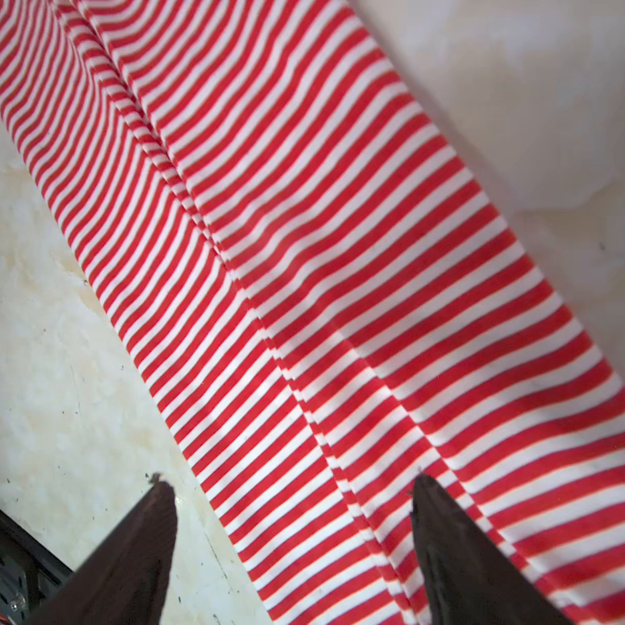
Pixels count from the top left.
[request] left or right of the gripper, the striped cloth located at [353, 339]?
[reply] Right.
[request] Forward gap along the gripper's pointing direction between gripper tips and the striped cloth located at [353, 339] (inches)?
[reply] 2.6 in.
